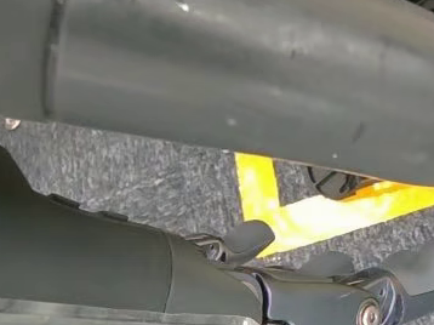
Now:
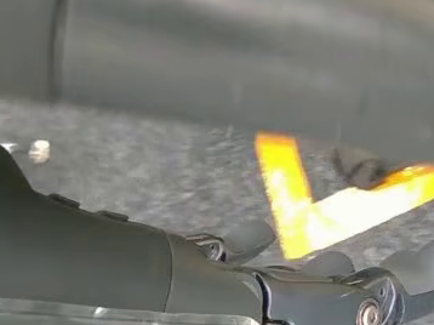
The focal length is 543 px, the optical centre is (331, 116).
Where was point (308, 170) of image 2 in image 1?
[280, 172]
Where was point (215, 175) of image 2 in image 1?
[187, 164]
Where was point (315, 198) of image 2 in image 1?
[284, 201]
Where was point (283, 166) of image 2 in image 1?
[255, 165]
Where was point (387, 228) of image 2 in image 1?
[350, 239]
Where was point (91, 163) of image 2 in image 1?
[65, 136]
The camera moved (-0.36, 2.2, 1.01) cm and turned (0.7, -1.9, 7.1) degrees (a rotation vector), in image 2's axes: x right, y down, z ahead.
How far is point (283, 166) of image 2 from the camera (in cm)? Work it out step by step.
In image 1: (255, 165)
Lens distortion: small
With the camera's turn undone = (255, 165) rotated by (-0.7, 1.9, -7.1) degrees = (280, 179)
Shift in y = 179 − 166 = 13 px
Pixels from centre = 179 − 116 = 63 px
Depth = (focal length × move down − pixels from centre × move ahead) / shift = (543 × 2.2 − 63 × 1.01) / 13 = (1194.6 − 63.63) / 13 = 1130.97 / 13 = 87.0 cm
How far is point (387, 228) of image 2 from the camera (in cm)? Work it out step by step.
In image 1: (350, 239)
Lens distortion: small
With the camera's turn undone = (350, 239) rotated by (-0.7, 1.9, -7.1) degrees = (384, 242)
Shift in y = 242 − 228 = 14 px
Pixels from centre = 242 − 116 = 126 px
Depth = (focal length × move down − pixels from centre × move ahead) / shift = (543 × 2.2 − 126 × 1.01) / 14 = (1194.6 − 127.26) / 14 = 1067.34 / 14 = 76.2 cm
